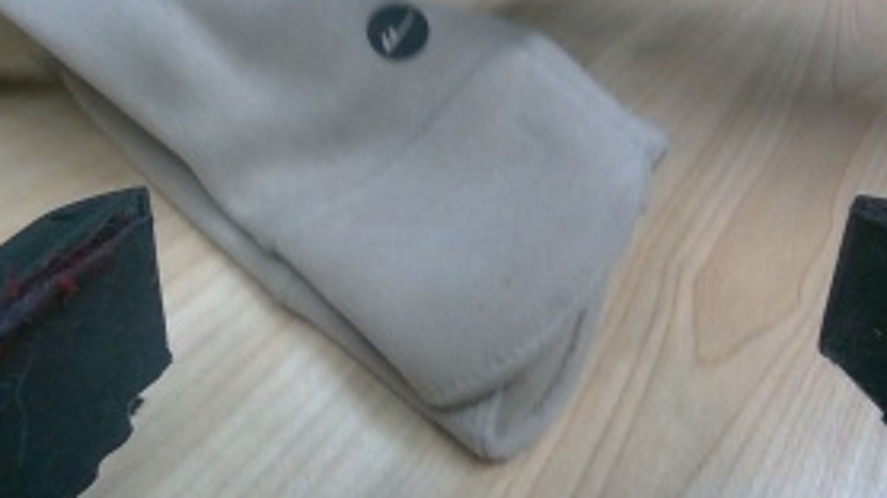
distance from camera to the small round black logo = 169 millimeters
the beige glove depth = 168 millimeters
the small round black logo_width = 15 millimeters
